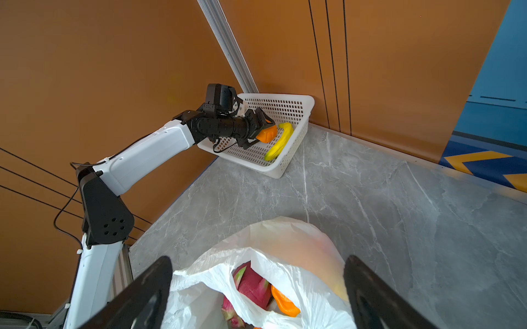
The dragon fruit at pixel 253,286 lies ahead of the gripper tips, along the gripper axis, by 14 centimeters.
